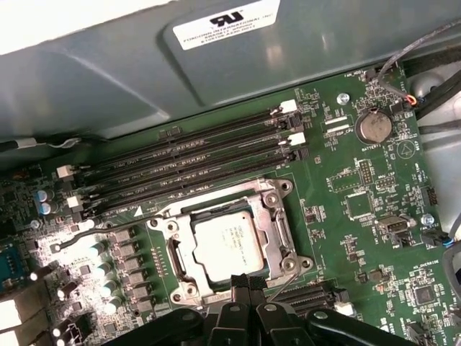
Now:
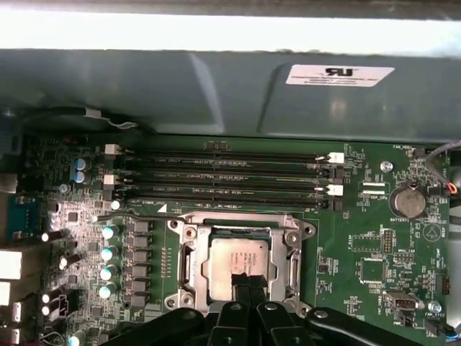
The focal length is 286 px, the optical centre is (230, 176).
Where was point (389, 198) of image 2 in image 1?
[355, 129]
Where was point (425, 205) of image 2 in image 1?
[391, 124]
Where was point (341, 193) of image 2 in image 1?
[304, 140]
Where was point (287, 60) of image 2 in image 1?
[161, 25]
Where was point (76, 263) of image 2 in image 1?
[75, 290]
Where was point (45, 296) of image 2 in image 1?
[55, 331]
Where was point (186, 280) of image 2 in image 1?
[184, 272]
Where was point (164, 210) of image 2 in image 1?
[140, 213]
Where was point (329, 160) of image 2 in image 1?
[282, 111]
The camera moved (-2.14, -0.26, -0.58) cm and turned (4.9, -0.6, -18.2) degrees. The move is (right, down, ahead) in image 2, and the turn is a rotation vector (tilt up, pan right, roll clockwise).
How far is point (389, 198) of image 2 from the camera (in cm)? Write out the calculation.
In image 1: (355, 129)
Lens distortion: small
With the camera's turn undone = (355, 129) rotated by (-4.9, 0.6, 18.2) degrees = (363, 195)
Shift in x = 363 − 389 = -26 px
Pixels from centre = 363 − 230 = 133 px
Depth = (focal length × move right − pixels from centre × move ahead) / shift = (286 × (-2.14) − 133 × (-0.58)) / (-26) = (-612.04 − (-77.14)) / (-26) = -534.9 / (-26) = 20.6 cm
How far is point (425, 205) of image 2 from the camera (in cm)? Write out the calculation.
In image 1: (391, 124)
Lens distortion: small
With the camera's turn undone = (391, 124) rotated by (-4.9, 0.6, 18.2) degrees = (399, 201)
Shift in x = 399 − 425 = -26 px
Pixels from centre = 399 − 230 = 169 px
Depth = (focal length × move right − pixels from centre × move ahead) / shift = (286 × (-2.14) − 169 × (-0.58)) / (-26) = (-612.04 − (-98.02)) / (-26) = -514.02 / (-26) = 19.8 cm
